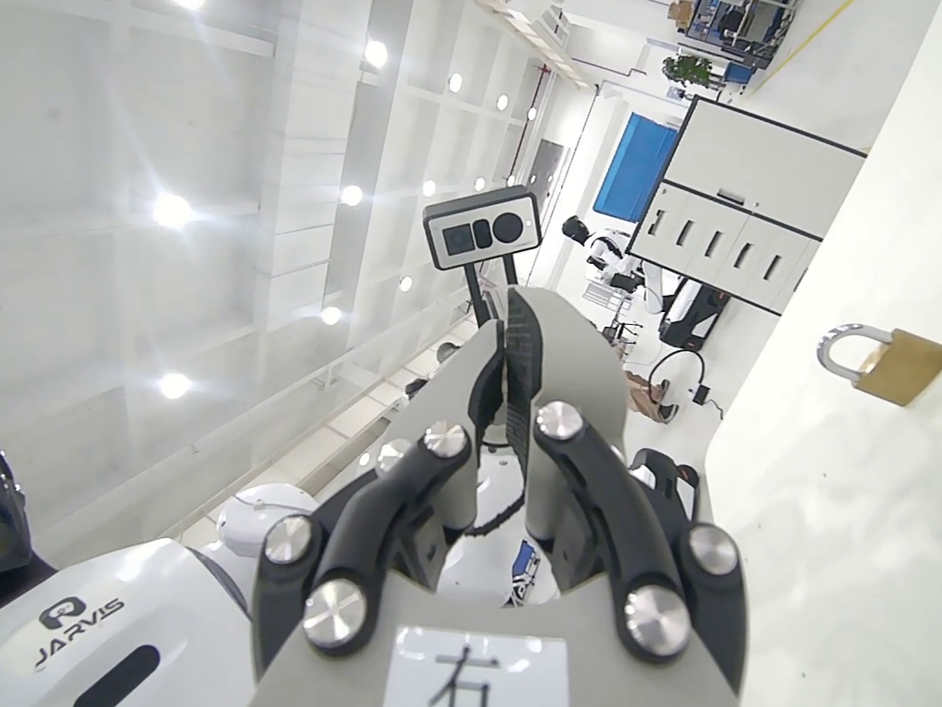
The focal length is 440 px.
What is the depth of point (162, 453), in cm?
407.4
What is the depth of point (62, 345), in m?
3.015
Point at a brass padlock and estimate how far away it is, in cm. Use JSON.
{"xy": [905, 362], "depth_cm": 26.4}
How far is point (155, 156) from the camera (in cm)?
302.7
